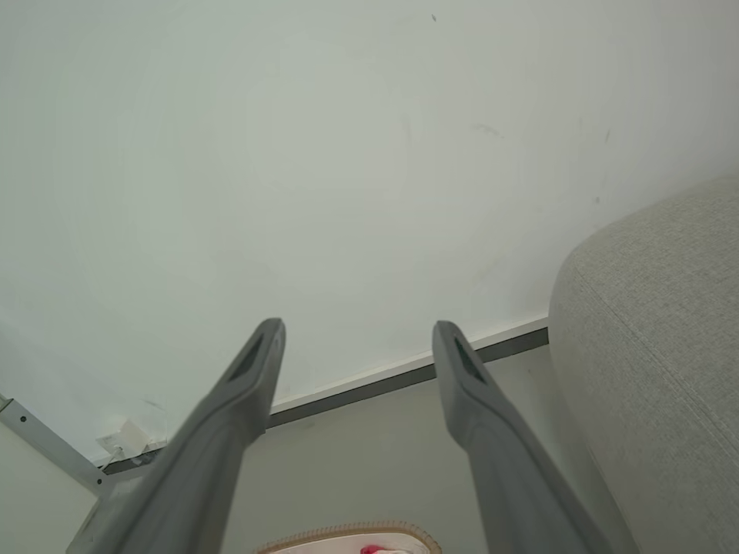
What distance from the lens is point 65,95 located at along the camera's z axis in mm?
575

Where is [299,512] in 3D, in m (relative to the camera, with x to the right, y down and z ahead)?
(-0.134, 0.444, 0.671)

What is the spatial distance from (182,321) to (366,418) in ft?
1.446

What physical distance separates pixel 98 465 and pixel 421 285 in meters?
1.000

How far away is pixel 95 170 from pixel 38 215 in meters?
0.164

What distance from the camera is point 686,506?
217mm

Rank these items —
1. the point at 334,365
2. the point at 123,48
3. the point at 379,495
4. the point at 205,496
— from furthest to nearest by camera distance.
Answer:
1. the point at 334,365
2. the point at 379,495
3. the point at 123,48
4. the point at 205,496

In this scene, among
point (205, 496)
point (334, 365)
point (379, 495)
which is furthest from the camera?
point (334, 365)

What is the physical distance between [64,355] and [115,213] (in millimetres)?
426

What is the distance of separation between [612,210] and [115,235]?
87.1 cm

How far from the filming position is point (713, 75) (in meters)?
0.531

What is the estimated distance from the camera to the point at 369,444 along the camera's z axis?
0.738m

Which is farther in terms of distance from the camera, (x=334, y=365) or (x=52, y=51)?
(x=334, y=365)

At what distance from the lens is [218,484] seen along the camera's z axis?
6.6 centimetres

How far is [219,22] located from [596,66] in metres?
0.523

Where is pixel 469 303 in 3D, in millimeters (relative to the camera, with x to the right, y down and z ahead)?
(190, 51, 725)

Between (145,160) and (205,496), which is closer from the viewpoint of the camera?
(205,496)

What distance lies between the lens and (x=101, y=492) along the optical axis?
822 mm

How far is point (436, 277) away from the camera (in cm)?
70.0

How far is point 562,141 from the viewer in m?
0.584

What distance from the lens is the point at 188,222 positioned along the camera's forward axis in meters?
0.668

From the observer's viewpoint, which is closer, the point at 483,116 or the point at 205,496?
the point at 205,496

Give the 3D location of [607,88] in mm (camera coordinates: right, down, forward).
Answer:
(337, -267, 548)
